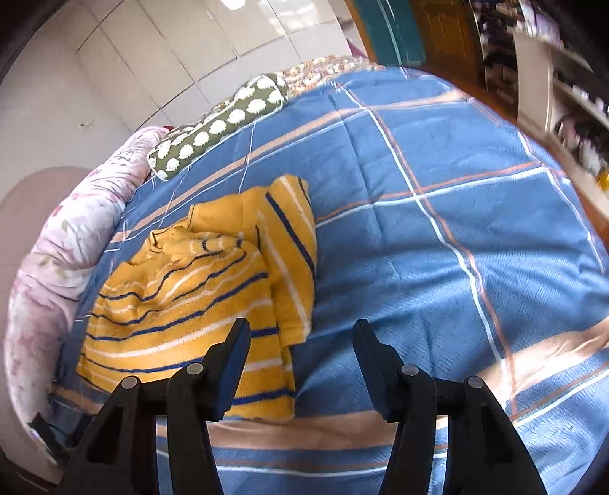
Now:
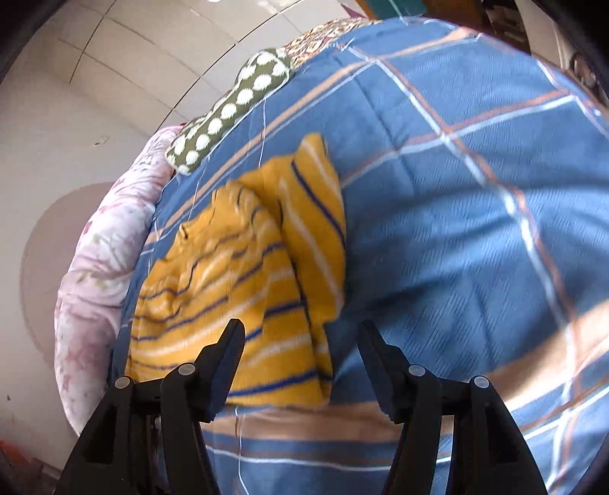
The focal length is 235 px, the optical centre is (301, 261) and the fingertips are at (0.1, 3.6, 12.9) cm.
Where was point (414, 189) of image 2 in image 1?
[382, 239]
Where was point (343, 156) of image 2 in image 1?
[321, 198]
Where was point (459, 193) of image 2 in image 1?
[420, 248]
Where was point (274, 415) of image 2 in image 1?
[236, 426]
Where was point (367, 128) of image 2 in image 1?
[347, 175]
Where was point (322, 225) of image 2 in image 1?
[297, 258]
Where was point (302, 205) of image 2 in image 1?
[279, 236]
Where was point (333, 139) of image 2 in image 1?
[314, 180]
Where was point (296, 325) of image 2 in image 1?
[268, 344]
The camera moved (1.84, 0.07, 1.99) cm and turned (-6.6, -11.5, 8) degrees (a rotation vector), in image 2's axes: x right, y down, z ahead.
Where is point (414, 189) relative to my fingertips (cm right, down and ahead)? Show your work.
In image 1: (382, 239)
Lens distortion: too large to triangulate
Depth ≈ 14.2 cm
Right of the camera ≈ 7.7 cm
Down from the camera ≈ -4.9 cm
From the fingertips = (right, down, depth) - fingertips = (7.7, -4.9, 14.2) - (0.1, 3.6, 12.9) = (7.6, -8.5, 1.3) cm
Between the fingers? no
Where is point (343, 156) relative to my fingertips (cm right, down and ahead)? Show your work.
In image 1: (321, 198)
Lens distortion: too large to triangulate
Depth ≈ 21.7 cm
Right of the camera ≈ 4.2 cm
Down from the camera ≈ -10.6 cm
From the fingertips = (right, down, depth) - fingertips = (4.2, -10.6, 21.7) - (0.1, 3.6, 12.9) = (4.1, -14.2, 8.8) cm
Between the fingers? no
